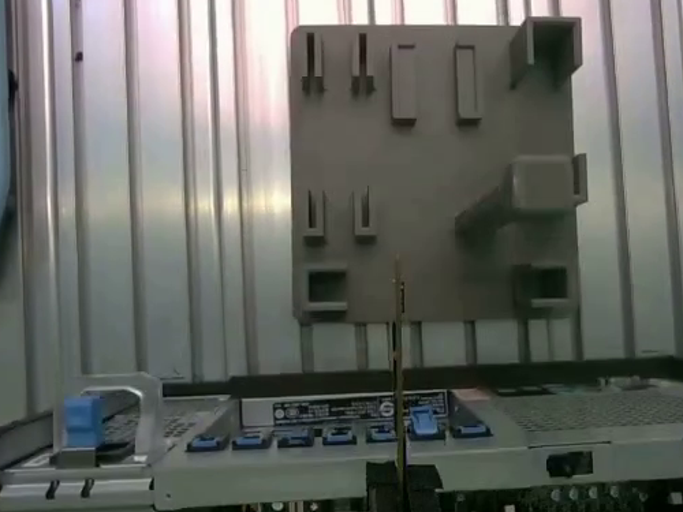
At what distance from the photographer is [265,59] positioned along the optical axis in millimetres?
409

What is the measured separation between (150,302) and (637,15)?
42.3 centimetres

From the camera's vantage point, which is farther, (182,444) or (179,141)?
(179,141)

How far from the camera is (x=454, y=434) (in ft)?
0.79

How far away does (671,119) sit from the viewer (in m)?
0.40

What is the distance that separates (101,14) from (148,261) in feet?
0.62

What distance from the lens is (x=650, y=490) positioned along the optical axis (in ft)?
1.17

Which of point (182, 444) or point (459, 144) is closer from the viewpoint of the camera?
point (182, 444)

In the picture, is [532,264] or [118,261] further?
[118,261]

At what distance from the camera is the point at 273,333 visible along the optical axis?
1.280ft

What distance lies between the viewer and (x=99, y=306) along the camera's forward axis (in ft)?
1.29

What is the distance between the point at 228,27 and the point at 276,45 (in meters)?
0.04

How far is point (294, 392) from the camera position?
1.219ft

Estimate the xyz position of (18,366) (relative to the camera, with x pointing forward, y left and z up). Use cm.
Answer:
(39.1, 23.1, -7.9)

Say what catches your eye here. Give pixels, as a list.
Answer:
- ram (398,342)

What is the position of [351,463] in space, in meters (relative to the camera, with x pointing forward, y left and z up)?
(0.218, -0.004, -0.085)

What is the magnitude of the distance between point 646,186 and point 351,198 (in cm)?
22.1

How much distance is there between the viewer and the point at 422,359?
387 millimetres
